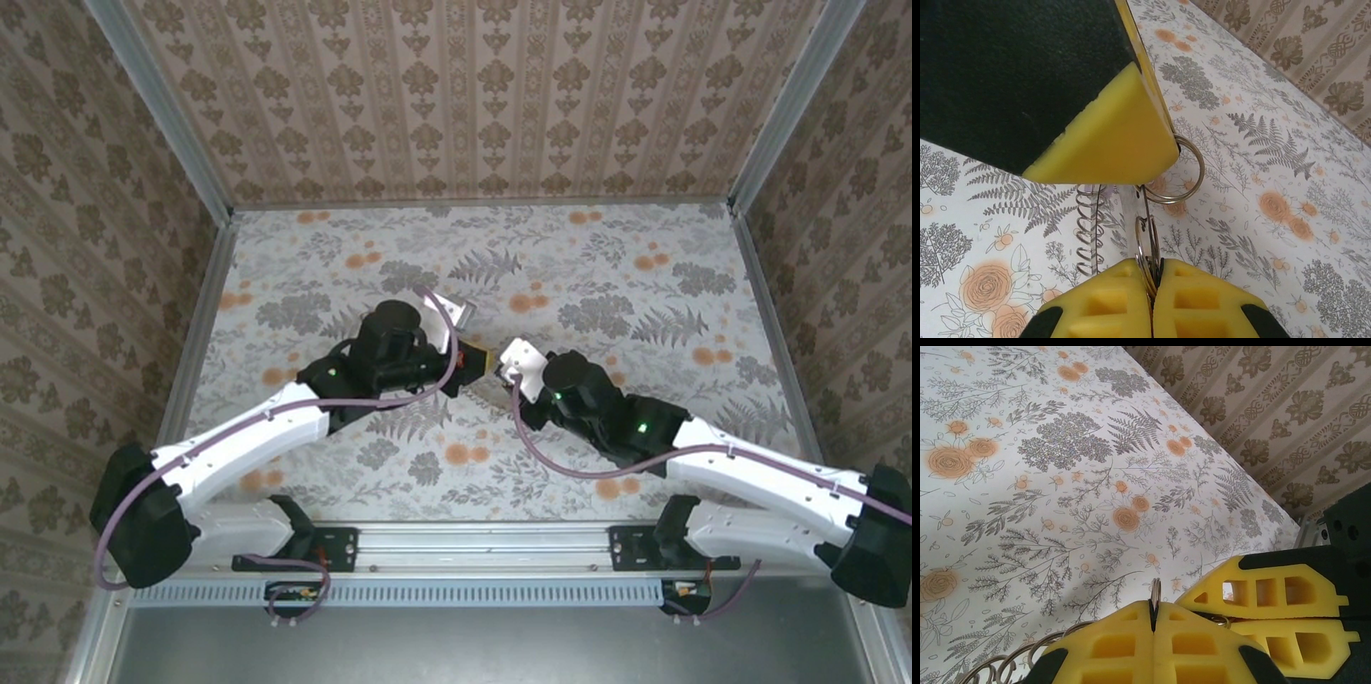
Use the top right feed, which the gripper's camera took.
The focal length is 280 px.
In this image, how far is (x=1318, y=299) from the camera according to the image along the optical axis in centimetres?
31.1

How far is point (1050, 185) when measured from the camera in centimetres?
30.6

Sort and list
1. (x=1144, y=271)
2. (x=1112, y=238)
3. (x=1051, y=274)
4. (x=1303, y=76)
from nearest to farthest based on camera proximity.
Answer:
(x=1144, y=271) → (x=1051, y=274) → (x=1112, y=238) → (x=1303, y=76)

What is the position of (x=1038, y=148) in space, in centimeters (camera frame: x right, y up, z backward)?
(-2.3, 0.4, -5.7)

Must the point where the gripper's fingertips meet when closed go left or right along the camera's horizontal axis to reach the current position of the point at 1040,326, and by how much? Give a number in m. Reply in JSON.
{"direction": "left", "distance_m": 0.023}

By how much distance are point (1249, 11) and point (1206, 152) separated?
0.389 metres

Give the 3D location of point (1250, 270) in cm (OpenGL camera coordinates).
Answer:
(11.7, -11.5, -31.0)

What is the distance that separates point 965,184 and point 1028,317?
0.151 metres

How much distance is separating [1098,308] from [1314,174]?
0.442m

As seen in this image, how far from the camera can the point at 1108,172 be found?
0.070 m

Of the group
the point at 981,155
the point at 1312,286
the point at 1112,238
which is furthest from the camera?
the point at 1312,286

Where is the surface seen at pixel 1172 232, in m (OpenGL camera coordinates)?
(0.028, -0.072, -0.312)

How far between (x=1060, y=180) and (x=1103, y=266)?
232 mm

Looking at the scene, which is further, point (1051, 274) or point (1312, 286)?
point (1312, 286)

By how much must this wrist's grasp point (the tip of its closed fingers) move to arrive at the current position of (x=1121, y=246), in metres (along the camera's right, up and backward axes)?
(-0.028, -0.047, -0.196)

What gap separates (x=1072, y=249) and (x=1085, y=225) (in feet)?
0.091

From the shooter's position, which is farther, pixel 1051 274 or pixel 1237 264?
pixel 1237 264

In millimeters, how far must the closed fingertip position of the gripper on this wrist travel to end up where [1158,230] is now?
219

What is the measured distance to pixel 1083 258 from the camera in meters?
0.274

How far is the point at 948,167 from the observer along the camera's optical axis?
11.37 inches

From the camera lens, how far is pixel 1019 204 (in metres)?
0.287

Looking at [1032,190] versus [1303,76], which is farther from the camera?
[1303,76]

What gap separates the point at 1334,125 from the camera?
1.643 feet

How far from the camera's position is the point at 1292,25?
0.530 meters

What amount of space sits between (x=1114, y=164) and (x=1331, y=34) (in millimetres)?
594

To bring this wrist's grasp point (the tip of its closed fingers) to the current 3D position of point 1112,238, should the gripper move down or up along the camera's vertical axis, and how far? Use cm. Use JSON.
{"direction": "down", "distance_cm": 3.8}

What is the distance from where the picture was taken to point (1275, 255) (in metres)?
0.328
